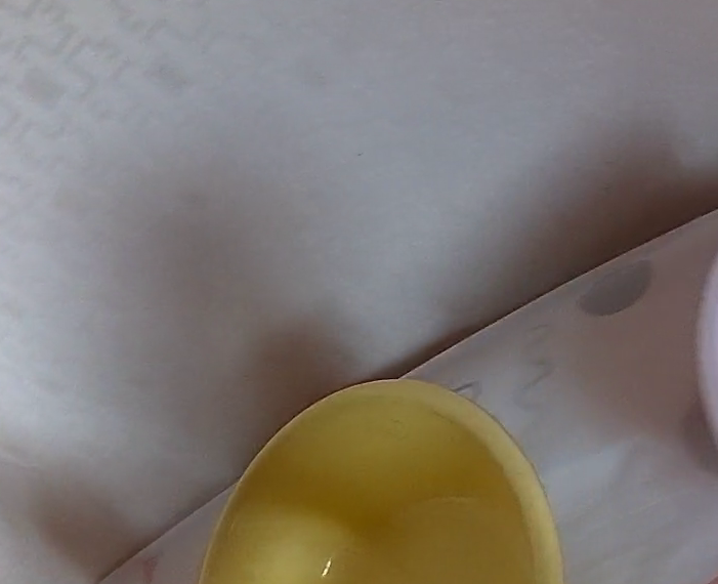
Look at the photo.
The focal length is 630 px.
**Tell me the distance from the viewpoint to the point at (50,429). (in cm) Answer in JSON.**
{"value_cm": 30.4}

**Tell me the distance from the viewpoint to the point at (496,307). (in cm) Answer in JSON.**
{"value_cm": 27.6}

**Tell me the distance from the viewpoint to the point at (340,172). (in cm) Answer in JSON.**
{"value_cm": 23.5}

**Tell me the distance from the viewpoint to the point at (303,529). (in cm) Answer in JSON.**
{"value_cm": 18.2}

